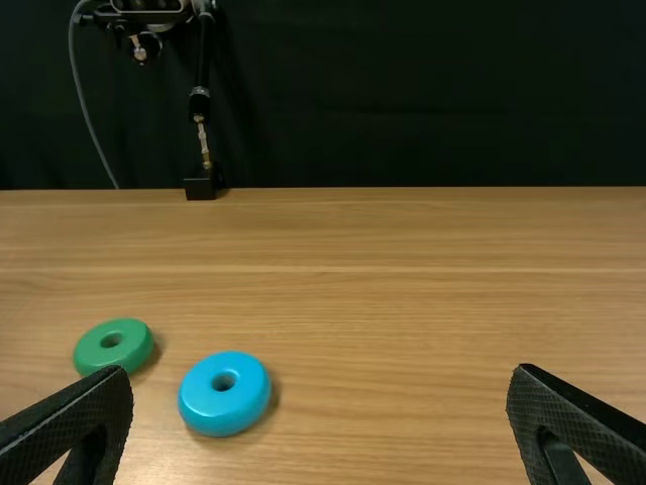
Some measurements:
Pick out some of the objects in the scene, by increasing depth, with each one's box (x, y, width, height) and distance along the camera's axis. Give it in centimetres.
- blue ring: [178, 351, 94, 86], 26.0 cm
- green ring: [73, 318, 80, 58], 30.6 cm

